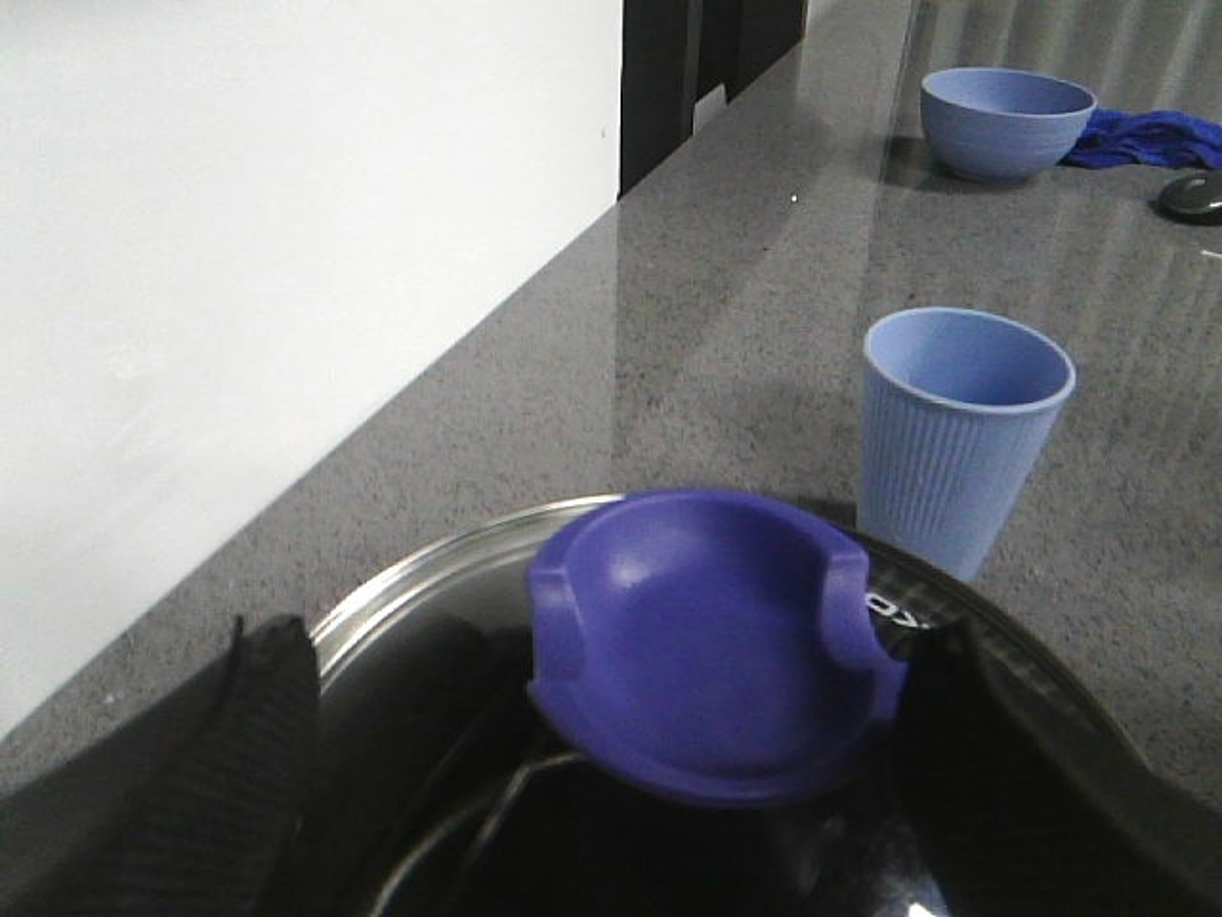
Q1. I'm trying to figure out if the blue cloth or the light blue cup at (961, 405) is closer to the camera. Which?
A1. the light blue cup

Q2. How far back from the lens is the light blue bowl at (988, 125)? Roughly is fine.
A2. 80 cm

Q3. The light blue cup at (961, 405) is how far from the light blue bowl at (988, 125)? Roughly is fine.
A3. 53 cm

